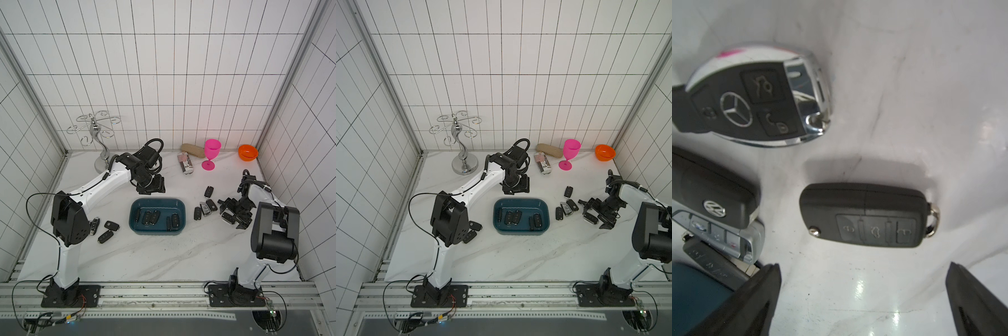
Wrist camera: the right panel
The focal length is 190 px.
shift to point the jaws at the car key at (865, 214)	Left by 0 cm, then up by 3 cm.
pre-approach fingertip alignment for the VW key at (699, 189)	Left by 9 cm, then up by 3 cm.
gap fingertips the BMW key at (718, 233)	10 cm.
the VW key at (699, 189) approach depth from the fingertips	2 cm.
